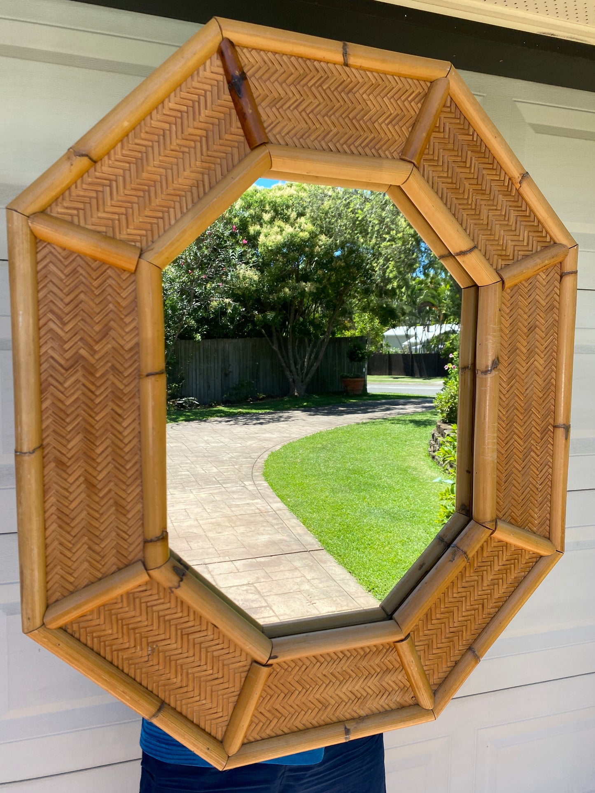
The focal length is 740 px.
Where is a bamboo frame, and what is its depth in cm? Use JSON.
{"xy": [152, 397], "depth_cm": 89.1}
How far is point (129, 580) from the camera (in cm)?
89.5
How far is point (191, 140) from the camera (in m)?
0.896
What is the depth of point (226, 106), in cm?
90.5
